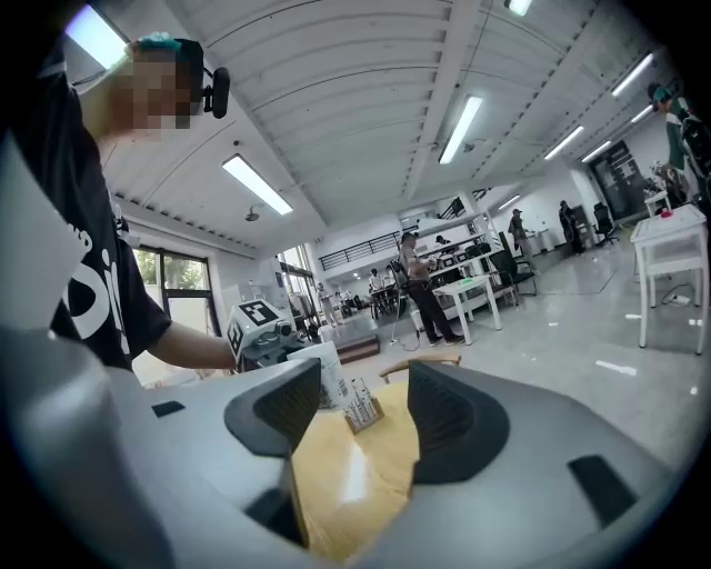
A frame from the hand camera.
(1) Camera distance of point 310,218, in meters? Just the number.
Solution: 3.30
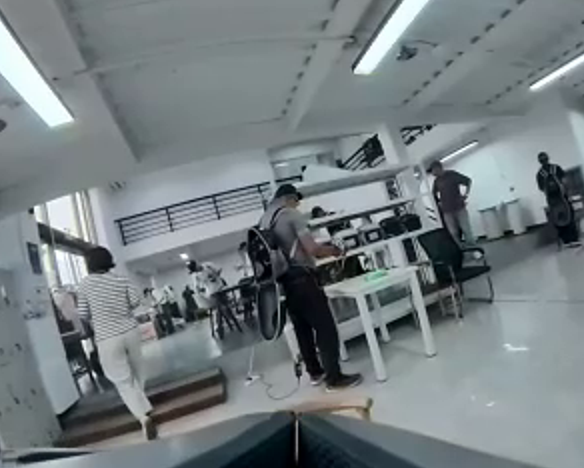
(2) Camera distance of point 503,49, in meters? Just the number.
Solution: 3.08
